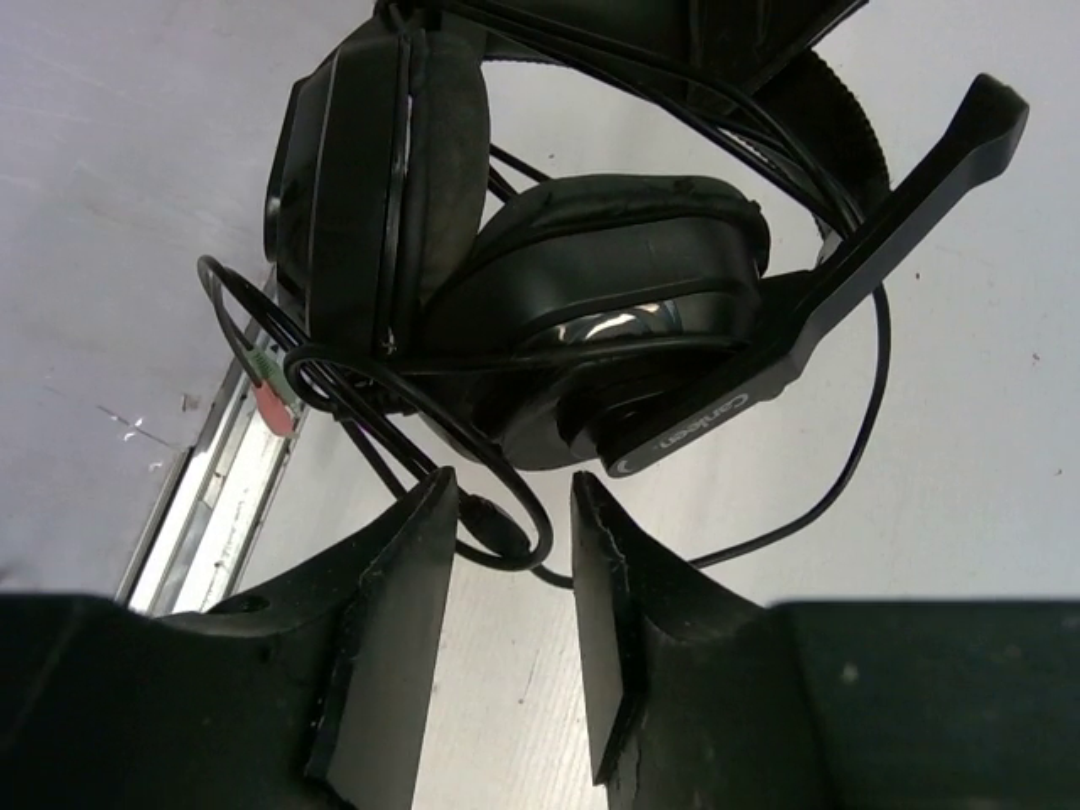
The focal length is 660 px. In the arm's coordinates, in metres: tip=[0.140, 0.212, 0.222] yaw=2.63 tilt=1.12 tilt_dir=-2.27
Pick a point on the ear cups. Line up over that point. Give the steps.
Ear cups: pixel (574, 321)
Where the gripper would land: (385, 519)
Gap right in the image ≈ 0.003 m
Gap up in the image ≈ 0.031 m
Image right, in the arm's axes = (cos(yaw), sin(yaw)) = (cos(2.63), sin(2.63)) = (-0.872, 0.490)
Image up, in the arm's axes = (-sin(yaw), cos(yaw)) = (-0.490, -0.872)
Move = gap right · image right + gap up · image up = 0.003 · (-0.872, 0.490) + 0.031 · (-0.490, -0.872) = (-0.018, -0.026) m
Goal = tip + move = (0.140, 0.212) + (-0.018, -0.026) = (0.122, 0.186) m
Distance to move = √((-0.018)² + (-0.026)²) = 0.032 m
Lined up already (within 0.02 m)? 0.032 ≥ 0.02, so no
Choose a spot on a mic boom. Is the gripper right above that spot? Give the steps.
Mic boom: pixel (895, 211)
Where the gripper would land: (385, 519)
Gap right in the image ≈ 0.065 m
Gap up in the image ≈ 0.055 m
Image right, in the arm's axes = (cos(yaw), sin(yaw)) = (cos(2.63), sin(2.63)) = (-0.872, 0.490)
Image up, in the arm's axes = (-sin(yaw), cos(yaw)) = (-0.490, -0.872)
Move = gap right · image right + gap up · image up = 0.065 · (-0.872, 0.490) + 0.055 · (-0.490, -0.872) = (-0.084, -0.016) m
Goal = tip + move = (0.140, 0.212) + (-0.084, -0.016) = (0.056, 0.196) m
Distance to move = √((-0.084)² + (-0.016)²) = 0.086 m
Lined up (within 0.02 m)? 0.086 ≥ 0.02, so no
